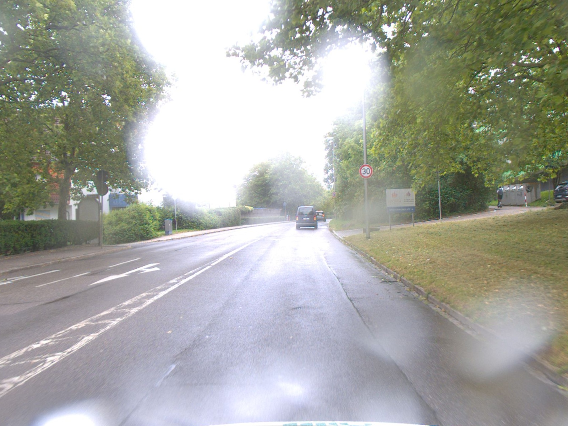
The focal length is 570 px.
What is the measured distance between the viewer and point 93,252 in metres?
24.8

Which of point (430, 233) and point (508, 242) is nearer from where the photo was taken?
point (508, 242)

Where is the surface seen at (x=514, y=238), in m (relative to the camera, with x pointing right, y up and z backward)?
(6.86, -0.72, -16.86)

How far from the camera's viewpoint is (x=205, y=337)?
23.4 ft

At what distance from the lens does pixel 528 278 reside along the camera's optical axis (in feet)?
32.6

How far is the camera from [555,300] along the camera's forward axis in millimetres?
7656

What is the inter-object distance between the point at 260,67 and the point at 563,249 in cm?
821

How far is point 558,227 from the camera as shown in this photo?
18248 mm

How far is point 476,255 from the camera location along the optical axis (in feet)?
46.0

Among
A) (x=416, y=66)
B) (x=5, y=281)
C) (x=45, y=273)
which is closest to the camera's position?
(x=416, y=66)

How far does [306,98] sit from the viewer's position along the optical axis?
13.1 metres

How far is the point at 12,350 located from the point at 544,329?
6032 millimetres

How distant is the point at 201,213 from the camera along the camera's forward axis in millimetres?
53599

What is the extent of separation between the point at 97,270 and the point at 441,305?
11.2m

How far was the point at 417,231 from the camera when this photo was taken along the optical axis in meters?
25.2

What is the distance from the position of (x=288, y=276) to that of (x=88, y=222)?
18.7 metres

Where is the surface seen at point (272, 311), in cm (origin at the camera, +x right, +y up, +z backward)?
(-18, -145, -882)

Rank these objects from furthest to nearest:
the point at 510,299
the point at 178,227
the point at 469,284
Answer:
1. the point at 178,227
2. the point at 469,284
3. the point at 510,299

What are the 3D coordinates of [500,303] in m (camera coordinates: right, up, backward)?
(3.03, -1.20, -7.96)

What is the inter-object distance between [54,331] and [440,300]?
19.6 ft

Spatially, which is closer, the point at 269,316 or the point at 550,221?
the point at 269,316

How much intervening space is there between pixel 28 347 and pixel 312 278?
737 centimetres

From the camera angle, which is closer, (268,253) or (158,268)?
(158,268)
